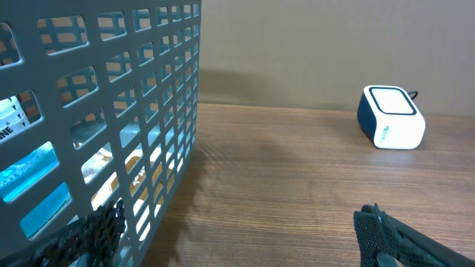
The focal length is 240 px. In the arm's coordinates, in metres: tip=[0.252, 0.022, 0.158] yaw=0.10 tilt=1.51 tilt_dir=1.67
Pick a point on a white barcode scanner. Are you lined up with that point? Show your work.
White barcode scanner: at (391, 122)
Going straight down, the gripper lands: below the picture
Offset right in the picture ≈ 0.282 m
Offset up in the picture ≈ 0.322 m
Picture right, in the arm's axes = (cos(yaw), sin(yaw)) = (cos(0.10), sin(0.10)) = (0.995, 0.100)
Picture up, in the arm's axes = (-sin(yaw), cos(yaw)) = (-0.100, 0.995)
Move = offset right · picture right + offset up · picture up = 0.282 · (0.995, 0.100) + 0.322 · (-0.100, 0.995) = (0.248, 0.349) m
Target = tip + move = (0.252, 0.022) + (0.248, 0.349) = (0.500, 0.371) m
Length of the move = √(0.248² + 0.349²) = 0.428 m
Lined up (within 0.02 m)? 0.428 ≥ 0.02, so no
